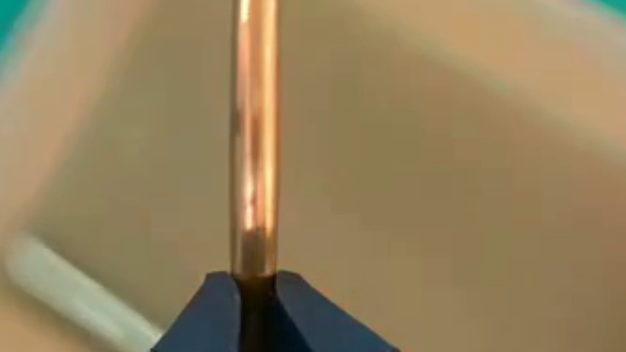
Operator: How far is the point at (410,166) from where the picture was taken?
Robot: I'd estimate 25.0 cm.
Operator: Give me the depth of the point at (576,57).
Robot: 25.7 cm.
Operator: Range to the point at (78,189)?
Robot: It's about 24.3 cm away.
Operator: Give an estimate of the distance between the point at (532,228) and the point at (576,57).
Robot: I get 6.8 cm.
